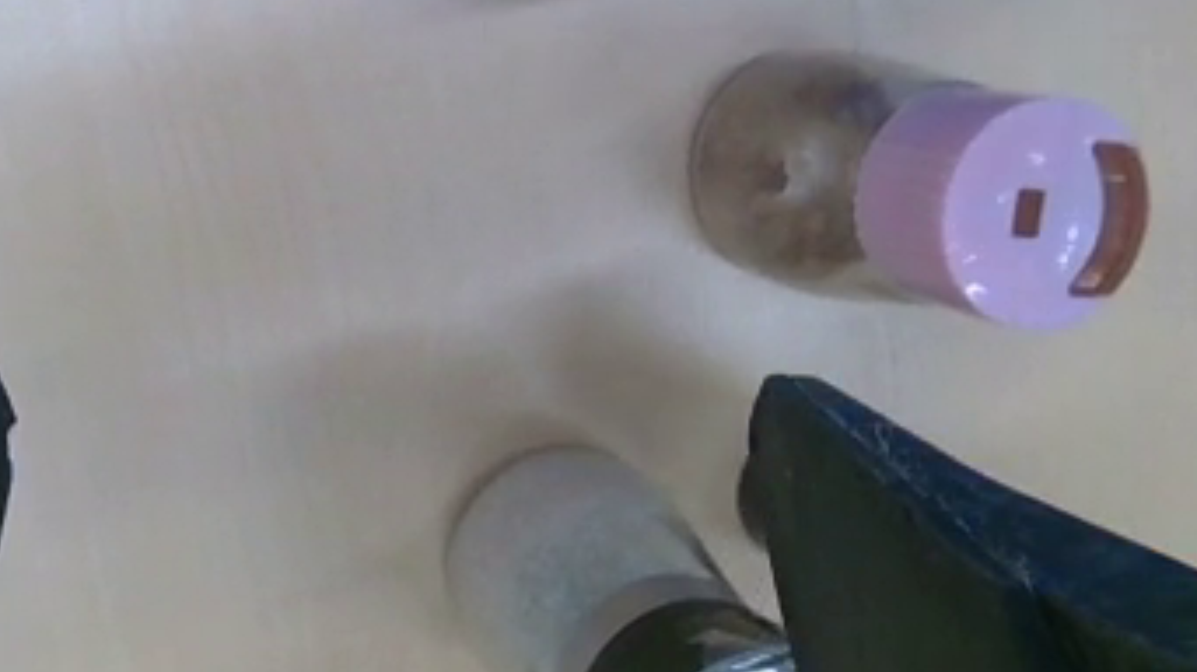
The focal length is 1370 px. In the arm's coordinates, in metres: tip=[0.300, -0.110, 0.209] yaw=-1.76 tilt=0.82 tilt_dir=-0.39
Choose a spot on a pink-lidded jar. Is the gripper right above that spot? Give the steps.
Pink-lidded jar: at (848, 176)
Going straight down, the gripper lands at: (246, 245)
Offset right in the image ~ 0.124 m
Offset up in the image ~ 0.018 m
Image right, in the arm's axes = (cos(yaw), sin(yaw)) = (cos(-1.76), sin(-1.76)) = (-0.188, -0.982)
Image up, in the arm's axes = (-sin(yaw), cos(yaw)) = (0.982, -0.188)
Move = offset right * image right + offset up * image up = 0.124 * (-0.188, -0.982) + 0.018 * (0.982, -0.188) = (-0.006, -0.125) m
Goal = tip + move = (0.300, -0.110) + (-0.006, -0.125) = (0.294, -0.235) m
Length of the move = sqrt((-0.006)**2 + (-0.125)**2) = 0.125 m
Lined up (within 0.02 m)? 0.125 >= 0.02, so no
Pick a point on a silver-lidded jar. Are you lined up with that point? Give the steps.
Silver-lidded jar: at (600, 607)
Going straight down, the gripper lands at: (246, 245)
Offset right in the image ~ 0.067 m
Offset up in the image ~ -0.072 m
Image right, in the arm's axes = (cos(yaw), sin(yaw)) = (cos(-1.76), sin(-1.76)) = (-0.188, -0.982)
Image up, in the arm's axes = (-sin(yaw), cos(yaw)) = (0.982, -0.188)
Move = offset right * image right + offset up * image up = 0.067 * (-0.188, -0.982) + (-0.072) * (0.982, -0.188) = (-0.083, -0.052) m
Goal = tip + move = (0.300, -0.110) + (-0.083, -0.052) = (0.217, -0.162) m
Length of the move = sqrt((-0.083)**2 + (-0.052)**2) = 0.098 m
Lined up (within 0.02 m)? 0.098 >= 0.02, so no
